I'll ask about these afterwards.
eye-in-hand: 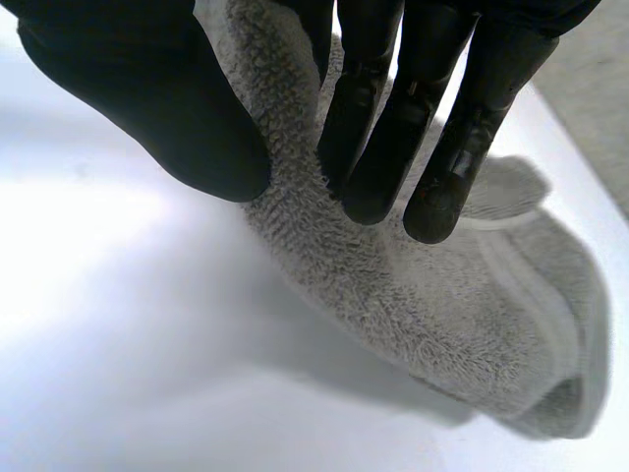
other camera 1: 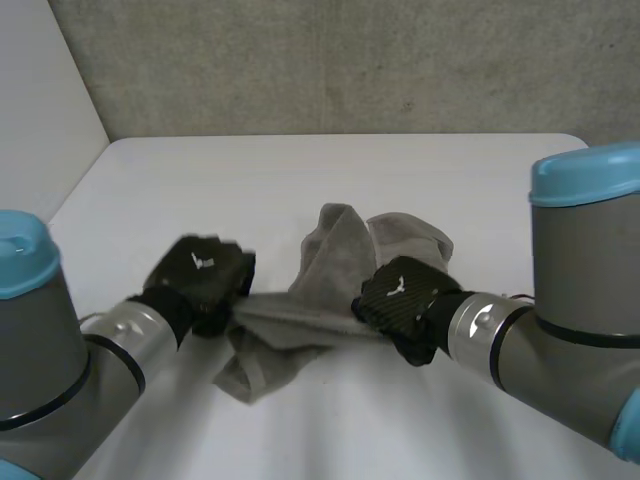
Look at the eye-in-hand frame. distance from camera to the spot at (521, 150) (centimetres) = 56.4
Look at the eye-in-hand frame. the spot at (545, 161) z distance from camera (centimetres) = 58.2
